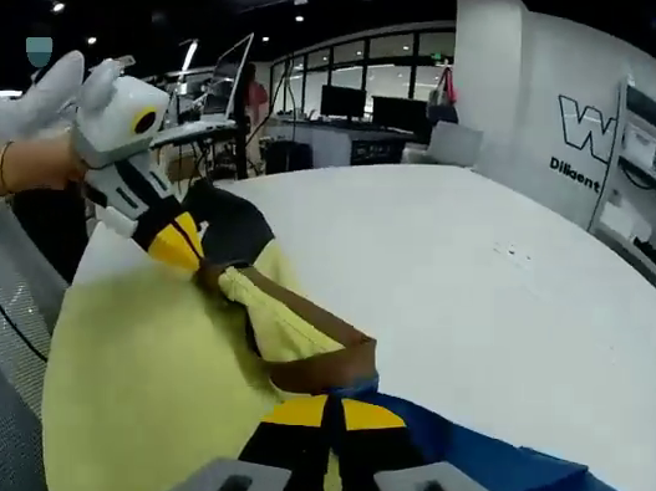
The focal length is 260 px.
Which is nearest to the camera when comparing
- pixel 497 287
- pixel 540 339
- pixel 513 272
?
pixel 540 339

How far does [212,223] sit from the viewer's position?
340 mm

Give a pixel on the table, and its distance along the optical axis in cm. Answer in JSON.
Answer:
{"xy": [476, 291], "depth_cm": 24.9}

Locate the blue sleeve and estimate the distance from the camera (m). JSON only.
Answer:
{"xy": [488, 471], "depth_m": 0.086}

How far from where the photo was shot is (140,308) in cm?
19.9

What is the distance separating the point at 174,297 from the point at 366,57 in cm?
471.3

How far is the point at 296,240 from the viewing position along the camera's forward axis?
0.320 metres

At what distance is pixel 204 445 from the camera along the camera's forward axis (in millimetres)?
106

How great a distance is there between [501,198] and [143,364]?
82.8cm

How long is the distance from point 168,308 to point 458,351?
25.3cm

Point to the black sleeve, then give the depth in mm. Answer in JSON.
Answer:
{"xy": [229, 223], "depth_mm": 327}

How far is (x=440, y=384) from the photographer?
15.3 cm

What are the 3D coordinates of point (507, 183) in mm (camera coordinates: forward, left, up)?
(1977, -1636, 628)

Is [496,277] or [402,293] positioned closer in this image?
[402,293]

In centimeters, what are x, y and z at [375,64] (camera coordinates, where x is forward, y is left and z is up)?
(349.4, -75.0, 299.3)

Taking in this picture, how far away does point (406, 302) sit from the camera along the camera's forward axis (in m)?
0.229

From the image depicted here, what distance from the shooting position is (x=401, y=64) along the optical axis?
3.147 metres

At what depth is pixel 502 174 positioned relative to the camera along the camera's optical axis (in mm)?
1942

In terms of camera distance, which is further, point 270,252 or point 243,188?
point 243,188

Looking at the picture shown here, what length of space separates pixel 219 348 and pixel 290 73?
21.345ft
